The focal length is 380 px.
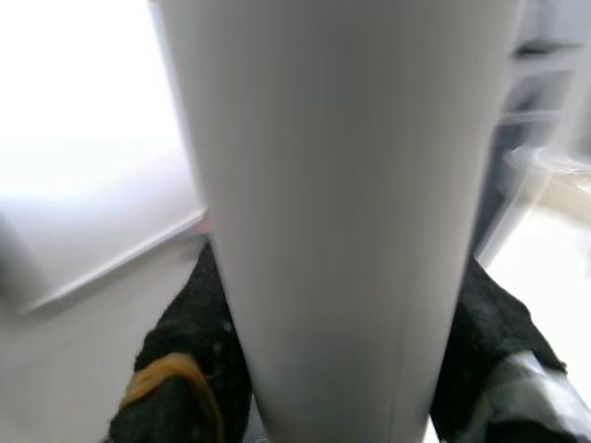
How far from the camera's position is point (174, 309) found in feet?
0.202

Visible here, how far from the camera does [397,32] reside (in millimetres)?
41

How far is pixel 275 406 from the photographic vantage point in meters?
0.061

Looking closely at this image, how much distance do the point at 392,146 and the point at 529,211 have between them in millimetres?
313

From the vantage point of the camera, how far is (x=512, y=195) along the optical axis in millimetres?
322

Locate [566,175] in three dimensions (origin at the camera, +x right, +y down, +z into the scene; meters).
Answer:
(0.243, -0.038, 0.335)

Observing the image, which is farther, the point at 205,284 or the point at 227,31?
the point at 205,284

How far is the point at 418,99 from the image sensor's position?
45mm

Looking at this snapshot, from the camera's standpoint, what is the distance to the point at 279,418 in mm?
62

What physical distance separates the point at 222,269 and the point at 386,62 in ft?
0.120

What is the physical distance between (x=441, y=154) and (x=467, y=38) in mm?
14

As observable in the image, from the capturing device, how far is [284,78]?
0.142 ft

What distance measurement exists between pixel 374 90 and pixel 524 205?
322 millimetres

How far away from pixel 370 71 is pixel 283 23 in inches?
0.44

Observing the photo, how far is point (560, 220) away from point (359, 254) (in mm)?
311

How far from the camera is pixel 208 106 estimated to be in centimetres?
4.9

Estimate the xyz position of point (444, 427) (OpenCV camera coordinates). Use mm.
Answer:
(24, 35, 62)

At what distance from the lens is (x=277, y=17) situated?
1.62 inches

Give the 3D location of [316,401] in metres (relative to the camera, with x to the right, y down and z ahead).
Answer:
(0.003, 0.028, 0.057)
